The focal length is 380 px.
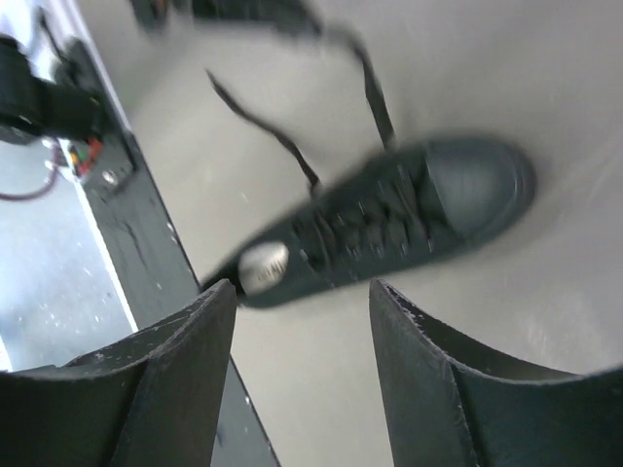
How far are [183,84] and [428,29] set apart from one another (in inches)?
9.88

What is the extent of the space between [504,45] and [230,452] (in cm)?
44.6

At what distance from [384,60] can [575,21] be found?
122 millimetres

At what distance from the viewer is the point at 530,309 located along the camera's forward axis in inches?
10.17

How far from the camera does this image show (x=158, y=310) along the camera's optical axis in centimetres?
43.8

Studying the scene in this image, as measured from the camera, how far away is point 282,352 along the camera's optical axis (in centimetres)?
36.4

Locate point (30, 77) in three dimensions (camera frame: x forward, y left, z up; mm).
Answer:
(379, 282, 160)

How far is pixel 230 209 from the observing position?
380 mm

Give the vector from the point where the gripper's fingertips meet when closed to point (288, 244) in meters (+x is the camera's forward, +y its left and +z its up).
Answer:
(0.118, 0.012, 0.015)

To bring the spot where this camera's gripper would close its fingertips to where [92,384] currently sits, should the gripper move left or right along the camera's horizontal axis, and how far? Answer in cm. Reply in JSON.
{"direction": "left", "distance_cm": 2.5}

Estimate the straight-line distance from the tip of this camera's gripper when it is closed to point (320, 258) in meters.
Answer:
0.118

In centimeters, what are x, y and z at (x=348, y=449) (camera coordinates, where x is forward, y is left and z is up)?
(33.8, -3.3, -19.0)

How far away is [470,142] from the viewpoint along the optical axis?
23.4 cm

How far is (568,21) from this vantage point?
0.766 feet

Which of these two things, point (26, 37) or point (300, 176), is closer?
point (300, 176)

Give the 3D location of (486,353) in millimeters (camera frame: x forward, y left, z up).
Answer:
(82, -38, -25)

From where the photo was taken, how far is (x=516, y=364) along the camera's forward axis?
7.4cm

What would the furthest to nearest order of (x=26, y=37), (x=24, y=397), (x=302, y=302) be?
(x=26, y=37) > (x=302, y=302) > (x=24, y=397)

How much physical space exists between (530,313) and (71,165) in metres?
0.540

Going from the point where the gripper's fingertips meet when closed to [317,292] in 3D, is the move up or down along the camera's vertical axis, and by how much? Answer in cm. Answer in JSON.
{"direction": "down", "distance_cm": 2.2}

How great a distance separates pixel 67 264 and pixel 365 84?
46.6 centimetres

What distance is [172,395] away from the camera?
8.0cm

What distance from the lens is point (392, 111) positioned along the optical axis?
292 millimetres

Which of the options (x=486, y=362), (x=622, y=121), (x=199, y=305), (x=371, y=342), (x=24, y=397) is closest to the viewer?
(x=24, y=397)

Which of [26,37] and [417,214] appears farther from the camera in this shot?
[26,37]

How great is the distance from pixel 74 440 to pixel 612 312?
0.288m

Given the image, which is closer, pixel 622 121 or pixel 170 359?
pixel 170 359
